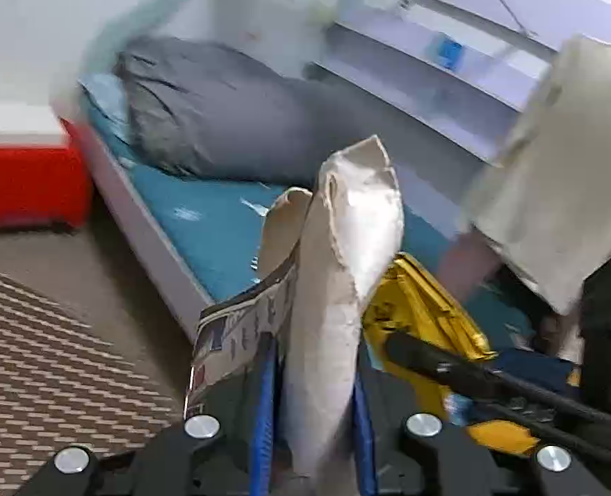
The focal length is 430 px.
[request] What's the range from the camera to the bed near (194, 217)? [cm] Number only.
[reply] 110.3
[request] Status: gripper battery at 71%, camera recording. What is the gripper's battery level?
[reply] 71%
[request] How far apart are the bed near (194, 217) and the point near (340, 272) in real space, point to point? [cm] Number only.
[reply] 105.7
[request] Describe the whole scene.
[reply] This is an indoor room with a bed that has a teal cover and a large dark grey bundle on it, with pale shelves on the wall behind. A brown and beige patterned rug lies on the floor near a red piece of furniture. In the foreground, a dark gripper is in front of a shiny yellow item, and a person seems to be at the right.
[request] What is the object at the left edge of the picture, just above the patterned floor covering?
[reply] It is a low red piece of furniture with a white top.
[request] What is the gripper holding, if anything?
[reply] A bent, torn piece of cardboard
